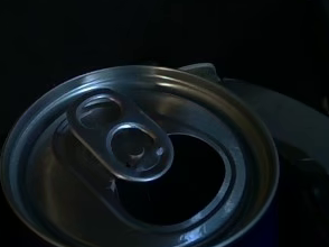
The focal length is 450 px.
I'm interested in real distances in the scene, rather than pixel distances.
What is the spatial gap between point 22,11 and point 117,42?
0.13m

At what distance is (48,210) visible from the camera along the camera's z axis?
77 millimetres

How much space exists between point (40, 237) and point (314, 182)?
0.05m

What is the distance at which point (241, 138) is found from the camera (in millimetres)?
88

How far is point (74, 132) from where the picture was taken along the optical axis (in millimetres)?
83

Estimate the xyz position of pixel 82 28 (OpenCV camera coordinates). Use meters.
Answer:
(-0.104, -0.120, 0.557)

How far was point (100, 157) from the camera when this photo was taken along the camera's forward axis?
3.12 inches

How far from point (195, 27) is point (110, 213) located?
525mm

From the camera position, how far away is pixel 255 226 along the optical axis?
76 mm

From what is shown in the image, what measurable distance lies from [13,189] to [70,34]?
503 mm

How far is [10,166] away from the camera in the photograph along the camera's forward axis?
0.08 metres

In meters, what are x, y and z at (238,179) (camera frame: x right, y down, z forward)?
(0.013, 0.010, 0.081)

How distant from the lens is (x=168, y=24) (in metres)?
0.57

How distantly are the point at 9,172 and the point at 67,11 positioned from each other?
504 mm

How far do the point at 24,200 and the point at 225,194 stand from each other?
35 mm

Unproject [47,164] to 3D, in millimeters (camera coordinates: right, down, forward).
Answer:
(-22, 8, 83)

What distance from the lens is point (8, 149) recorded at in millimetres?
82

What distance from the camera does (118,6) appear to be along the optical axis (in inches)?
22.04
